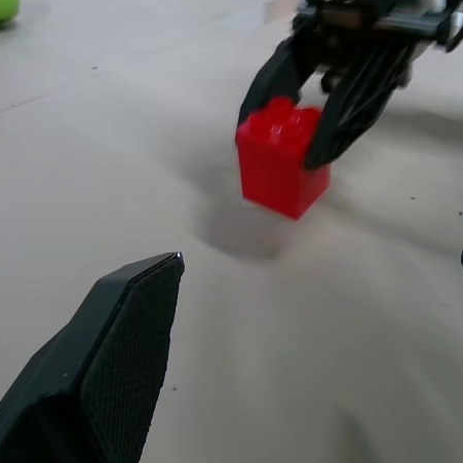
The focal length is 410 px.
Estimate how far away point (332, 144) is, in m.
0.18
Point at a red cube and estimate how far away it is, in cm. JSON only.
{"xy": [273, 141], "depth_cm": 17.3}
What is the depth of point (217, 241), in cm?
20.0
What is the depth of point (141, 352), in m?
0.07
